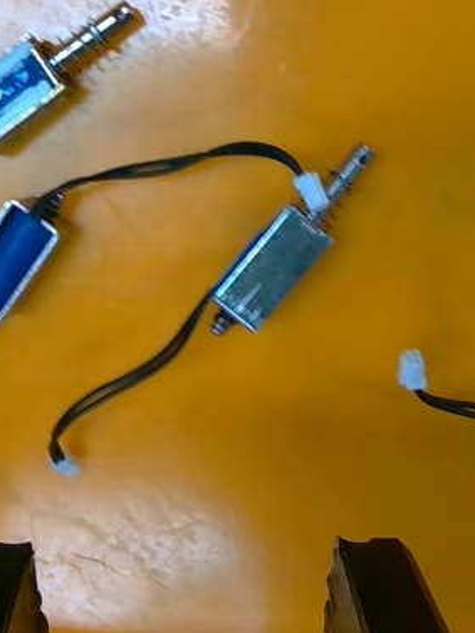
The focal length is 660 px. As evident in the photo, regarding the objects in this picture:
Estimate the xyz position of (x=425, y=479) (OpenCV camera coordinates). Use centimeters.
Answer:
(5.1, 4.4, 18.8)

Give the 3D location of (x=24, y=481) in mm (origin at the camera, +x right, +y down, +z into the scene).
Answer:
(-63, 48, 196)

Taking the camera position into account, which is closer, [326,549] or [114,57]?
[114,57]

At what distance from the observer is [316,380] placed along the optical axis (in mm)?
182

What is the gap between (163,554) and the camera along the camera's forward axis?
0.200 m

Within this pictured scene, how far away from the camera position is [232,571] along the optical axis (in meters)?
0.200

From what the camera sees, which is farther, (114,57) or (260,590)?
(260,590)

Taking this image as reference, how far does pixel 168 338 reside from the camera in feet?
0.592

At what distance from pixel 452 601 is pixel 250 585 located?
57 mm

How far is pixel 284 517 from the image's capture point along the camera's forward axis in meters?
0.194

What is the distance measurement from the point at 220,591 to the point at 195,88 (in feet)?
0.473

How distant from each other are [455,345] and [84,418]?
10.3cm

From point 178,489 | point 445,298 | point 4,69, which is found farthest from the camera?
point 178,489

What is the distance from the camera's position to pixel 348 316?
176 millimetres

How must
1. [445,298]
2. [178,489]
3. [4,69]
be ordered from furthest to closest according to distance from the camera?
[178,489], [445,298], [4,69]

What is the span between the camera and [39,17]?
0.519 feet

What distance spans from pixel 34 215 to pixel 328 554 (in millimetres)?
125

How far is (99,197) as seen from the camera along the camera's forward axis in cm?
17.1

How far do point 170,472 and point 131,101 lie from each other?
10.4 centimetres

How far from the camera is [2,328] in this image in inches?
7.18

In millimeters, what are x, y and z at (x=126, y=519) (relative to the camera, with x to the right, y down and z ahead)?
(-33, 59, 197)

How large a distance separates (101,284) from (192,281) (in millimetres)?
25

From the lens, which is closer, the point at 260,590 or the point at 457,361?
the point at 457,361
